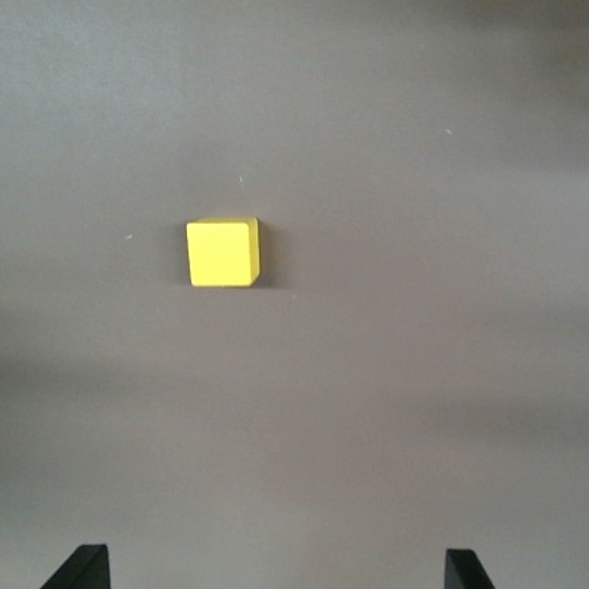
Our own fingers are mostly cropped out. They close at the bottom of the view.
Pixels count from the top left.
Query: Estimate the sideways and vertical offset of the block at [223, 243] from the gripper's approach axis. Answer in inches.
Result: left 2.5 inches; up 4.5 inches
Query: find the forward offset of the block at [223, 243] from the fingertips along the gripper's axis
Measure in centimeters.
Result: roughly 30.3 centimeters
